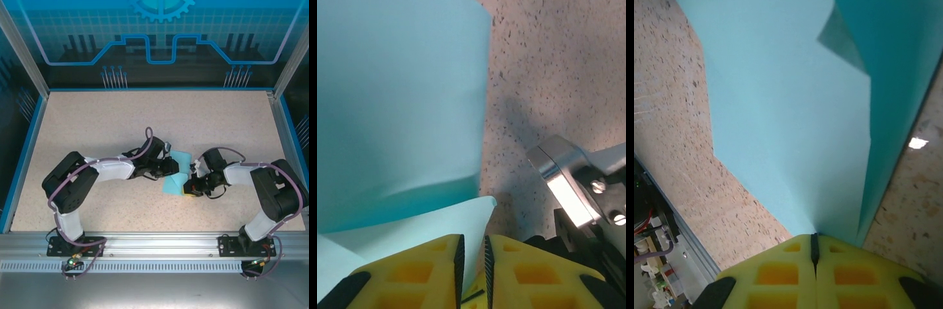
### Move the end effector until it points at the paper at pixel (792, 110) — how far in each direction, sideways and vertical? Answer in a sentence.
You point straight at the paper at pixel (792, 110) after moving 0.007 meters to the left and 0.049 meters up.

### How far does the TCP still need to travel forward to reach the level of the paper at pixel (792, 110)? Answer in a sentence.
Ignoring sideways offset, the paper at pixel (792, 110) is ahead of the fingertips along the gripper's axis by 0.006 meters.

